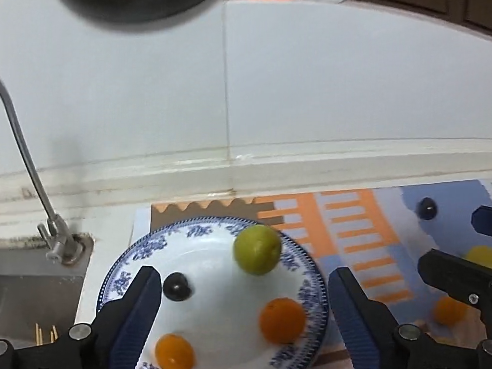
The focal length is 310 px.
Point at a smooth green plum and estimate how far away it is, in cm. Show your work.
Pixel: (257, 249)
Opposite edges: (249, 273), (265, 225)
Apparent size = √((265 - 249)² + (273 - 225)²) = 51 px
Actual size ≈ 4.9 cm
Depth = focal length · actual size / apparent size = 310 · 4.9 / 51 = 29.8 cm
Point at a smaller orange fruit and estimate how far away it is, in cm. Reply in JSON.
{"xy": [174, 353], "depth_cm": 21.1}
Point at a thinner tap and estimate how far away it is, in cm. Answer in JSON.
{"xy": [21, 138], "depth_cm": 24.4}
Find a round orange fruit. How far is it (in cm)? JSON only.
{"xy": [282, 321], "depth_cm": 22.9}
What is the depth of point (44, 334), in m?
0.253
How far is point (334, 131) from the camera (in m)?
0.403
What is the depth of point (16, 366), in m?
0.057
